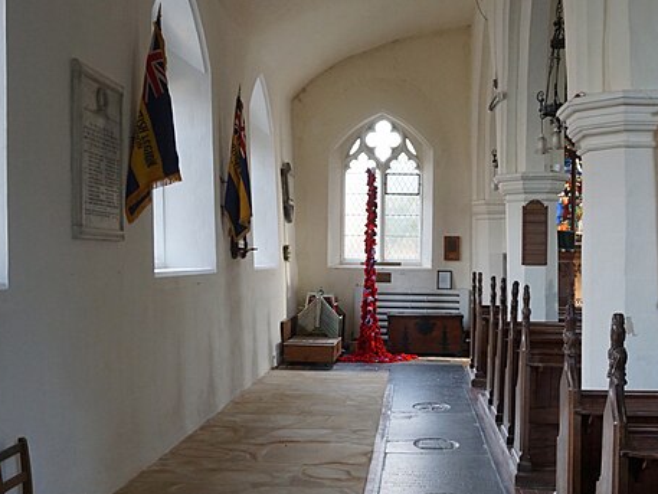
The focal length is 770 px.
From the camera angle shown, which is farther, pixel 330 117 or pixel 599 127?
pixel 330 117

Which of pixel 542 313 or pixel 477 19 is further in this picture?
pixel 477 19

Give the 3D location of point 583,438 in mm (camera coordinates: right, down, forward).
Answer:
(1072, 806, 3187)

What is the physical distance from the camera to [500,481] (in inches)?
191

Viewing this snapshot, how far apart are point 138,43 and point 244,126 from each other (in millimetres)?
3013

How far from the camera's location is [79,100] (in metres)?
4.45

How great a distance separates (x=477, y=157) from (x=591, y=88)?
6899 millimetres

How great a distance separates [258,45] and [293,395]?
407 cm

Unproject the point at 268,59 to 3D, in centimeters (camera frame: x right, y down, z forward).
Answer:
(-75, -235, 978)

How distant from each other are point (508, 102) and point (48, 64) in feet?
14.8

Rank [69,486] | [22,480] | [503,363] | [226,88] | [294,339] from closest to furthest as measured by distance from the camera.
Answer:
[22,480] < [69,486] < [503,363] < [226,88] < [294,339]

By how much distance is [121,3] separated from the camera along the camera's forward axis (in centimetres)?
510

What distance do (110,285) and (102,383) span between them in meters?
0.60

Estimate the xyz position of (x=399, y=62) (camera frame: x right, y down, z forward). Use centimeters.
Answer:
(113, -295, 1233)

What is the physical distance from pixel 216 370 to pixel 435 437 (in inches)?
88.0

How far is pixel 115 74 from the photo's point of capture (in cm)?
501

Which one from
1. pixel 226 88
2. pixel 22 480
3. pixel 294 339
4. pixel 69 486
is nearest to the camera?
pixel 22 480

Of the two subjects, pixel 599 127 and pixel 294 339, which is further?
pixel 294 339

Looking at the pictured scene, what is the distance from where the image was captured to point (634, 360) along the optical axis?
12.5ft

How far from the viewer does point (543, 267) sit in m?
6.87

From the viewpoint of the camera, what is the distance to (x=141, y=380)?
5.40m

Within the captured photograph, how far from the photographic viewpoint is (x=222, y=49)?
7659mm

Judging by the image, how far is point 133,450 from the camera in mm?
5191
